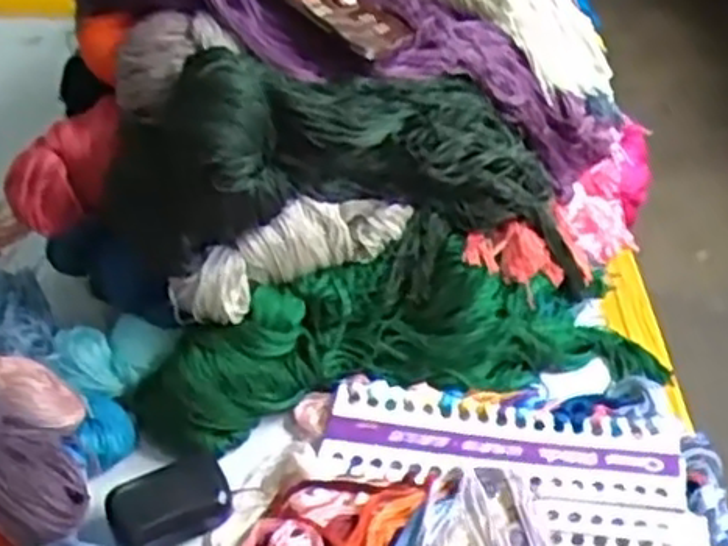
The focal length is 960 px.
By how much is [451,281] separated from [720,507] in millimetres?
238

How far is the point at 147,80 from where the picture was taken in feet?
2.099

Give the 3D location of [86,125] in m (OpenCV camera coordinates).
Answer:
(-0.191, -0.102, 0.670)

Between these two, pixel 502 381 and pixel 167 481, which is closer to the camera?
pixel 167 481

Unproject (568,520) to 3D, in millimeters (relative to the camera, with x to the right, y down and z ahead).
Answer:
(129, 156, 605)

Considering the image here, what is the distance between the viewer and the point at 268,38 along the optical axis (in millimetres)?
657

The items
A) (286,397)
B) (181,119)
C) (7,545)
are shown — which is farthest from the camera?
(286,397)

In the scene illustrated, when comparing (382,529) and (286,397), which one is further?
(286,397)

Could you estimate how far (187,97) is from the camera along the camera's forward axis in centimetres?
60.7

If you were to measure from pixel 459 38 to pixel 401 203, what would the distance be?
0.131 meters

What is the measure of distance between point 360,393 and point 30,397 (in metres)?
0.229

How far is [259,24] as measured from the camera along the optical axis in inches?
26.01

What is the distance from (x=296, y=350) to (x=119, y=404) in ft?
0.431

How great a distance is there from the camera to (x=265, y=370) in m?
0.665

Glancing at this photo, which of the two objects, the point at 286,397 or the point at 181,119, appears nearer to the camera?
the point at 181,119

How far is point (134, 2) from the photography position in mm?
677

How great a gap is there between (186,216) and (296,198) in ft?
0.286

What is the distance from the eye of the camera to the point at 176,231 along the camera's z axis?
633 millimetres

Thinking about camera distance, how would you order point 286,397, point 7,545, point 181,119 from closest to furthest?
point 7,545
point 181,119
point 286,397

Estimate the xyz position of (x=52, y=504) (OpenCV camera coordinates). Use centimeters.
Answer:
(-17.5, 13.0, 54.5)

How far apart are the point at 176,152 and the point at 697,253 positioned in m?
1.557

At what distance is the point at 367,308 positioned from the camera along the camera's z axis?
70.6cm

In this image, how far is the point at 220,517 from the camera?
0.636m
